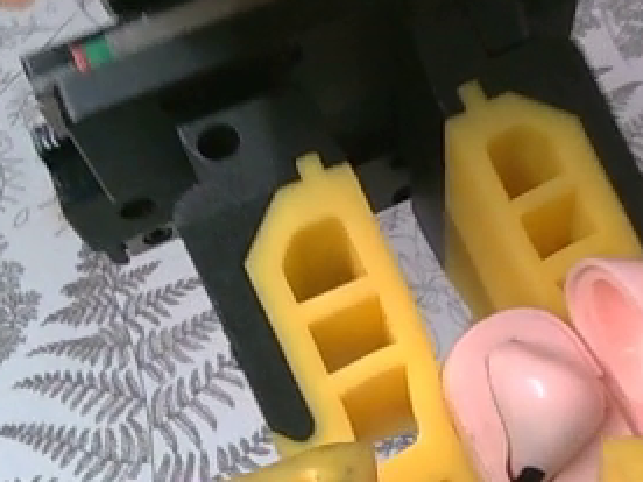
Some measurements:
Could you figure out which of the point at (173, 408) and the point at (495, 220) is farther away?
point at (173, 408)
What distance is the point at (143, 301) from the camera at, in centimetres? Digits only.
37.2
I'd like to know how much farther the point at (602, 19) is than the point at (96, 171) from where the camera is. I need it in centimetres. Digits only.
32.5
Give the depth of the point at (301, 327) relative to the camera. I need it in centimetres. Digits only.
13.0
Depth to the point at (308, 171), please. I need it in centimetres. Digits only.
13.4
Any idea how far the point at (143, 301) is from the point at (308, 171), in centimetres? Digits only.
24.9
